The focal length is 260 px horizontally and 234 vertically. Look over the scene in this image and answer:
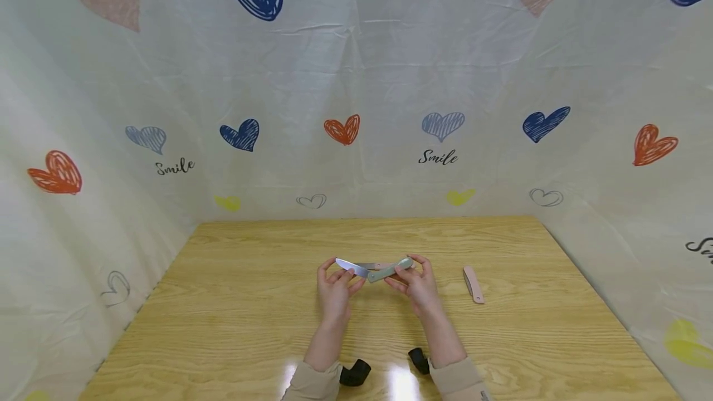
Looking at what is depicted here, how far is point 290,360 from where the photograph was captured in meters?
0.480

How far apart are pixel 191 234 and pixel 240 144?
0.385 metres

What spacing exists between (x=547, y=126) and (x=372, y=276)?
0.506m

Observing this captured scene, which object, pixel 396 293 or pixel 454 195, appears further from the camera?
pixel 454 195

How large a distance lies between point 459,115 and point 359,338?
0.530m

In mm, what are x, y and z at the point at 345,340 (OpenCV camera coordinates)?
(-27, 308, 512)

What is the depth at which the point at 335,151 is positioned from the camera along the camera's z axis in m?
0.572

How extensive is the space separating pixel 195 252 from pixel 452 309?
66.0cm

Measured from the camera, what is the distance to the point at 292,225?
76.8cm

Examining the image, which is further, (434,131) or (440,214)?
(440,214)

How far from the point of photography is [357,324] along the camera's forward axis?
1.762ft

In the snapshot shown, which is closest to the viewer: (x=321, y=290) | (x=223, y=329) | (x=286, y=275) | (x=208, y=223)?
(x=321, y=290)

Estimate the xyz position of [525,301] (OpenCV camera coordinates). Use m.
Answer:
(0.366, 0.248, 0.571)

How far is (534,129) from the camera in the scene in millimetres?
550

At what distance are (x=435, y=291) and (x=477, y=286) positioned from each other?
187 millimetres

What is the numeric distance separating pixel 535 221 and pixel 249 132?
831 millimetres

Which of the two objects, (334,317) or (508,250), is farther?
(508,250)

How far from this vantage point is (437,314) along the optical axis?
42.7cm

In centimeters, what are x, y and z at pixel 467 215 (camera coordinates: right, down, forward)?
(33.2, 5.1, 78.9)

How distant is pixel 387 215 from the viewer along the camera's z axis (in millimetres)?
774

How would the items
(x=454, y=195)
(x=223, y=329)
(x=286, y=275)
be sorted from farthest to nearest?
(x=454, y=195), (x=286, y=275), (x=223, y=329)

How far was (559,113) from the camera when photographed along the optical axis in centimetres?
52.4

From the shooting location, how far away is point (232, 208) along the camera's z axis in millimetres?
738
